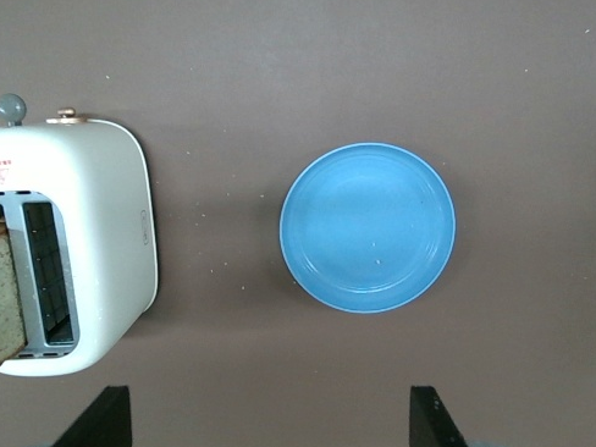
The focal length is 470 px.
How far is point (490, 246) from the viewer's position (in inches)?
22.19

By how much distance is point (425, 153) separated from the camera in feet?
1.77

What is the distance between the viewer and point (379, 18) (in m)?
0.51

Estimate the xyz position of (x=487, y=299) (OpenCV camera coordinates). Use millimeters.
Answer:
(233, 94, 579)

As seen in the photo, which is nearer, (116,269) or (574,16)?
(116,269)

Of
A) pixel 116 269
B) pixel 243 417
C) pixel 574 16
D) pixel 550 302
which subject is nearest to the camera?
pixel 116 269

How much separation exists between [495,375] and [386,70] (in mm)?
403

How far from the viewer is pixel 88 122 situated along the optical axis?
49.9cm

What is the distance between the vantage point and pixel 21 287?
0.41 meters

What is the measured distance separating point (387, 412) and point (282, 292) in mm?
213

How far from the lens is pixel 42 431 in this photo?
627 mm

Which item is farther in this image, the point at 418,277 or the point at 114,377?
the point at 114,377

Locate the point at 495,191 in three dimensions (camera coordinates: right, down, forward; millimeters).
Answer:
(230, -38, 548)

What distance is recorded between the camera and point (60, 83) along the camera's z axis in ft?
1.72

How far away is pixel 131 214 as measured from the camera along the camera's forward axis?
1.578ft

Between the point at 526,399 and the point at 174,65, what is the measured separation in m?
0.60

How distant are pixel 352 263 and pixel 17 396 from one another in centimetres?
46.7

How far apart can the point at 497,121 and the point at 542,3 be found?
0.13 metres

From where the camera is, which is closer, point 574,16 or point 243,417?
point 574,16

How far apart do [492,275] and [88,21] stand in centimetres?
54.7

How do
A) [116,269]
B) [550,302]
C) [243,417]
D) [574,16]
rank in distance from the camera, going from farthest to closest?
1. [243,417]
2. [550,302]
3. [574,16]
4. [116,269]

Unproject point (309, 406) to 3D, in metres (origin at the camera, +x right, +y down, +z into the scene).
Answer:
(0.015, 0.236, 0.614)

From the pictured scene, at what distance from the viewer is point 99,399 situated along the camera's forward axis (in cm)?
14.0
